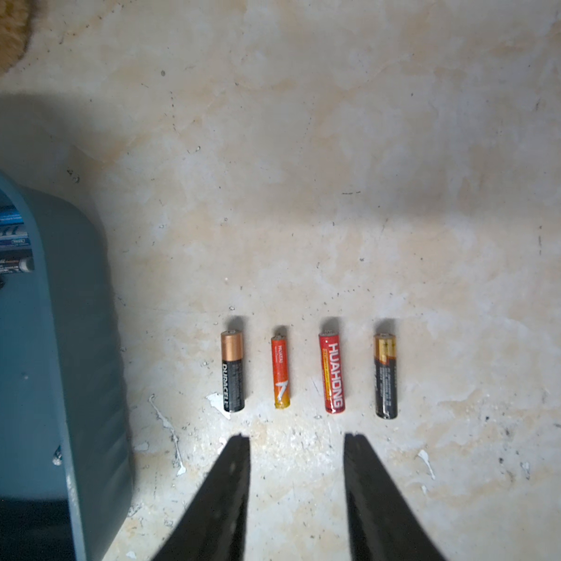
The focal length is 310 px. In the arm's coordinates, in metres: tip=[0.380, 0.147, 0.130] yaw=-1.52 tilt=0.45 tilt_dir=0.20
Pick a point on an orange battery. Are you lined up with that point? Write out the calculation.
Orange battery: at (278, 343)
Spot straight below the gripper: (300, 353)
Gap right in the image ≈ -0.015 m
Gap up in the image ≈ 0.008 m
Image right, in the arm's axes = (cos(yaw), sin(yaw)) = (cos(-1.52), sin(-1.52)) = (0.051, -0.999)
Image up, in the arm's axes = (-sin(yaw), cos(yaw)) = (0.999, 0.051)
Move = gap right × image right + gap up × image up = -0.015 × (0.051, -0.999) + 0.008 × (0.999, 0.051) = (0.007, 0.015) m
Target = tip + move = (0.380, 0.147) + (0.007, 0.015) = (0.387, 0.162) m
Length of the move = √(0.007² + 0.015²) = 0.017 m
Lined up (within 0.02 m)? 0.017 < 0.02, so yes
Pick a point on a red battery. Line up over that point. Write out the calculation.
Red battery: at (334, 398)
Spot straight below the gripper: (300, 353)
Gap right in the image ≈ 0.021 m
Gap up in the image ≈ -0.023 m
Image right, in the arm's axes = (cos(yaw), sin(yaw)) = (cos(-1.52), sin(-1.52)) = (0.051, -0.999)
Image up, in the arm's axes = (-sin(yaw), cos(yaw)) = (0.999, 0.051)
Move = gap right × image right + gap up × image up = 0.021 × (0.051, -0.999) + (-0.023) × (0.999, 0.051) = (-0.022, -0.022) m
Target = tip + move = (0.380, 0.147) + (-0.022, -0.022) = (0.358, 0.125) m
Length of the move = √((-0.022)² + (-0.022)²) = 0.031 m
Lined up already (within 0.02 m)? 0.031 ≥ 0.02, so no
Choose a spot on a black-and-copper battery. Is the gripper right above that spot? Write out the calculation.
Black-and-copper battery: at (384, 341)
Spot straight below the gripper: (300, 353)
Gap right in the image ≈ 0.052 m
Gap up in the image ≈ 0.011 m
Image right, in the arm's axes = (cos(yaw), sin(yaw)) = (cos(-1.52), sin(-1.52)) = (0.051, -0.999)
Image up, in the arm's axes = (-sin(yaw), cos(yaw)) = (0.999, 0.051)
Move = gap right × image right + gap up × image up = 0.052 × (0.051, -0.999) + 0.011 × (0.999, 0.051) = (0.014, -0.051) m
Target = tip + move = (0.380, 0.147) + (0.014, -0.051) = (0.394, 0.096) m
Length of the move = √(0.014² + (-0.051)²) = 0.053 m
Lined up (within 0.02 m)? 0.053 ≥ 0.02, so no
